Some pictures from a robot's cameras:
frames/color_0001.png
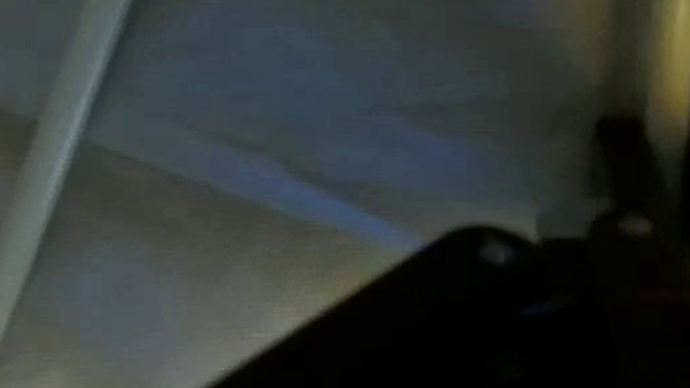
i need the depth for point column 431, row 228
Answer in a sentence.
Looking through the camera, point column 431, row 228 is about 0.185 metres away.
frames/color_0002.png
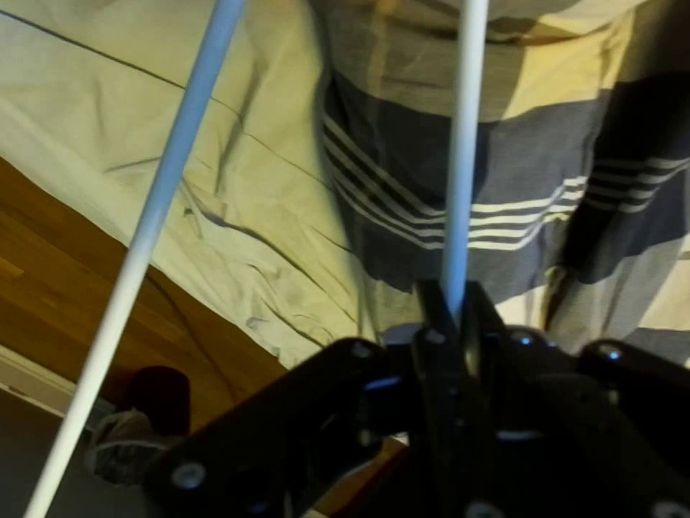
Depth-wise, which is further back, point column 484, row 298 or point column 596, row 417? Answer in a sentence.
Of point column 484, row 298 and point column 596, row 417, the one sitting further away is point column 484, row 298.
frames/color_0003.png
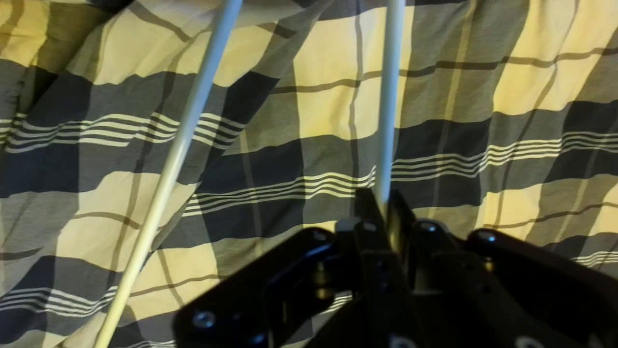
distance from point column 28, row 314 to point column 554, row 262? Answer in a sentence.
As the crow flies, point column 28, row 314 to point column 554, row 262 is 0.638 metres.
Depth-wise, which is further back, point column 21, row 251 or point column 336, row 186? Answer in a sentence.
Of point column 21, row 251 and point column 336, row 186, the one sitting further away is point column 336, row 186.
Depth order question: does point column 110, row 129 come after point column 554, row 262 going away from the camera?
Yes
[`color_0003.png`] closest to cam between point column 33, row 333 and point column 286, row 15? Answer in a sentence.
Of point column 33, row 333 and point column 286, row 15, the one in front from the camera's view is point column 286, row 15.
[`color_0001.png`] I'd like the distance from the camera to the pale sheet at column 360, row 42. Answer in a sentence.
The pale sheet at column 360, row 42 lies at roughly 0.172 metres from the camera.
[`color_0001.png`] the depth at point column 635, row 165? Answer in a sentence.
Relative to the camera, point column 635, row 165 sits at a depth of 0.145 metres.
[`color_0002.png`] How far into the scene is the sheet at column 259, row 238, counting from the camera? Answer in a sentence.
The camera sees the sheet at column 259, row 238 at a depth of 0.474 metres.
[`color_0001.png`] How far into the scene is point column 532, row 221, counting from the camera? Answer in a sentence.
The range from the camera to point column 532, row 221 is 0.181 metres.
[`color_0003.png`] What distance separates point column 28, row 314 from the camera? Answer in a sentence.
Along the camera's viewing axis, point column 28, row 314 is 0.500 metres out.
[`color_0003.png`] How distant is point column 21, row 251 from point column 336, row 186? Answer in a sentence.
The real-world distance between point column 336, row 186 and point column 21, row 251 is approximately 0.390 metres.
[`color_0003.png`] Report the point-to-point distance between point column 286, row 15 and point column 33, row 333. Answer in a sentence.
Measured in 3D, the distance from point column 286, row 15 to point column 33, row 333 is 0.582 metres.
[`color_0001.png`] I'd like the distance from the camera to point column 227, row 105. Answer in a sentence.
Point column 227, row 105 sits 0.181 metres from the camera.
